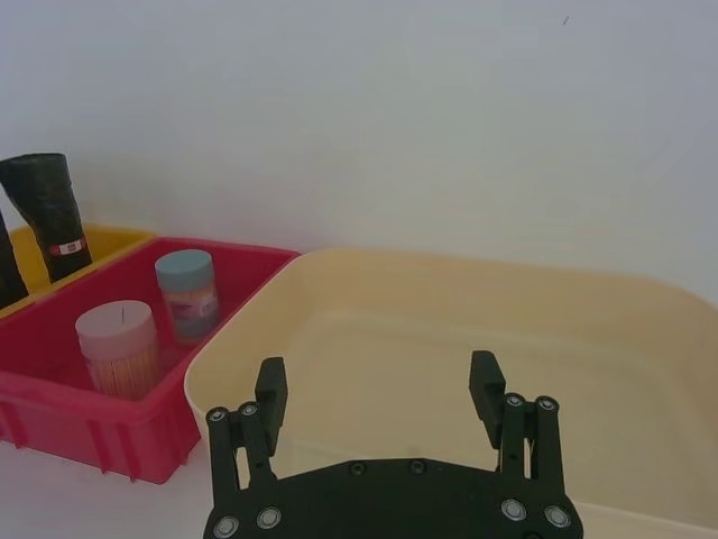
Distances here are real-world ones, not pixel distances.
spatial distance the spot at pixel [256, 307] to the spot at pixel [490, 201]: 22.1 cm
spatial distance the spot at pixel [499, 181] to the spot at pixel [183, 124]: 31.3 cm
spatial distance the spot at pixel [220, 28] to the spot at pixel [186, 334]: 27.9 cm
the spot at pixel [220, 28] camera distance: 39.4 cm
depth at the spot at pixel [499, 181]: 38.1 cm
the spot at pixel [183, 124] rearward offset from the spot at pixel [256, 307]: 9.5 cm
range to the spot at pixel [490, 201]: 39.1 cm
the spot at pixel [186, 334] distance from lens: 40.5 cm
